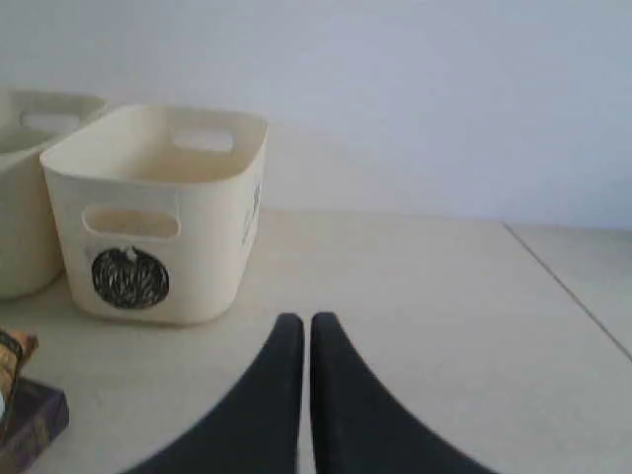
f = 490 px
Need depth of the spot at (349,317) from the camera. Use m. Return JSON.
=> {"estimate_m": 0.488}
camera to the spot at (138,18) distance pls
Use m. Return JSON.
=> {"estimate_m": 0.583}
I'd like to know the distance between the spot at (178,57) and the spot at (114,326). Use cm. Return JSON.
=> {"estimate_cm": 33.5}
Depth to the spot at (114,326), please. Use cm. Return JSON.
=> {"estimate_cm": 44.9}
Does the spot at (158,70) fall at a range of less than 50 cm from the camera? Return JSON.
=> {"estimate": false}
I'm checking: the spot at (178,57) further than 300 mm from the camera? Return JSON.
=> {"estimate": true}
